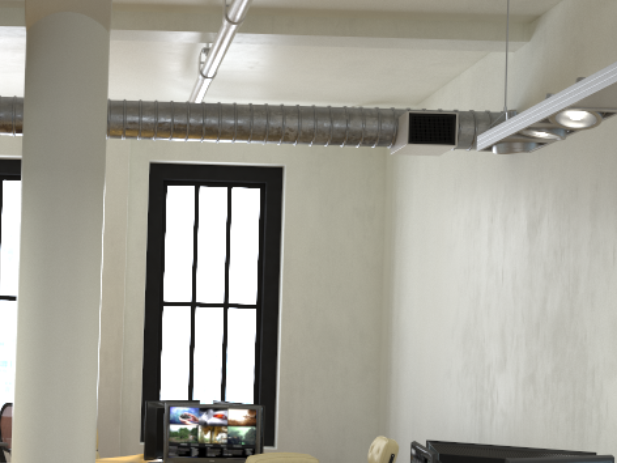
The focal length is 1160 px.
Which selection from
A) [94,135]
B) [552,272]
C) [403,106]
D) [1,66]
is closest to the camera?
[94,135]

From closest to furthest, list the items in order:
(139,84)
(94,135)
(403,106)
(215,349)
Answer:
(94,135) → (139,84) → (403,106) → (215,349)

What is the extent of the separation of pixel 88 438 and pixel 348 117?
4.04m

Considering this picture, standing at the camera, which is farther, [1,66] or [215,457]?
[1,66]

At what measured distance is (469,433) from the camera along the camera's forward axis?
35.4 feet

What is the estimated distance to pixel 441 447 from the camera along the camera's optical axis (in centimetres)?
608

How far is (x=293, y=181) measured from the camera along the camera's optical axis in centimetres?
1392

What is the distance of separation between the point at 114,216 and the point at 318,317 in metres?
2.65

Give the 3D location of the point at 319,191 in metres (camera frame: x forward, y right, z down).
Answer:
(13.96, 0.10, -0.46)

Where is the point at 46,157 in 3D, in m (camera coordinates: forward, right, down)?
(6.84, -1.55, -0.45)

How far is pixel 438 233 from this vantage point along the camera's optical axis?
474 inches

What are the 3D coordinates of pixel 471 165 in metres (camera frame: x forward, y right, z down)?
(11.22, 1.43, -0.58)

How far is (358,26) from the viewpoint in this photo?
32.1ft

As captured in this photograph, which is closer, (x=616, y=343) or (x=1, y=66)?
(x=616, y=343)

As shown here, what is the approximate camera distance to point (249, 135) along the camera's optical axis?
970 centimetres

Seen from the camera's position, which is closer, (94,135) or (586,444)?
(94,135)

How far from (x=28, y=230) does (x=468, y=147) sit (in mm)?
4424

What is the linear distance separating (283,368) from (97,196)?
23.0ft

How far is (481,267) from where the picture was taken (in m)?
10.8

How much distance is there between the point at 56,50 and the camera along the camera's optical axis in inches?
272

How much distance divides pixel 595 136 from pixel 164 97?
520cm

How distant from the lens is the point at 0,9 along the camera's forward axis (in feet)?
30.3

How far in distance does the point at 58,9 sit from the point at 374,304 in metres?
7.70
